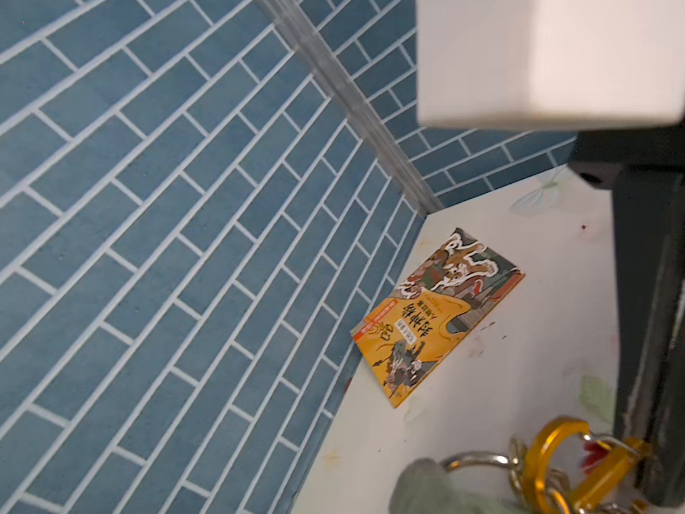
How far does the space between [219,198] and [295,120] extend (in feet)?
0.595

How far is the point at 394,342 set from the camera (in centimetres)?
60.0

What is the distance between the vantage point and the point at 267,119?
682 millimetres

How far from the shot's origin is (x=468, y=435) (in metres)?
0.415

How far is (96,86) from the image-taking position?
1.840 feet

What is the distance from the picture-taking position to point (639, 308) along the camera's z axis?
3.89 inches

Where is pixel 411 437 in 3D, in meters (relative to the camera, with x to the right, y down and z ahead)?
(0.080, 0.195, 0.475)

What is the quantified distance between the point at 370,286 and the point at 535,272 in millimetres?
308

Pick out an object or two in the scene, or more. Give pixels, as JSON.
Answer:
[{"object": "gold carabiner", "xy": [542, 455]}]

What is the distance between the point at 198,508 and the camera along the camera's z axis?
0.515 metres

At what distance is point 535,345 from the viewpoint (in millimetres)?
426

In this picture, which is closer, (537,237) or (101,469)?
(101,469)

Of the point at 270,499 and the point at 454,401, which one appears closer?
the point at 454,401

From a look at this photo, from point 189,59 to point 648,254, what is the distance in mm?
640

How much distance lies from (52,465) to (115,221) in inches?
9.27

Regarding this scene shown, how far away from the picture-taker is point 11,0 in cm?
53.6

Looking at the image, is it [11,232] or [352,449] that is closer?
[11,232]

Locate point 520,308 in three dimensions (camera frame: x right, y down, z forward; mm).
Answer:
(213, 58, 478)
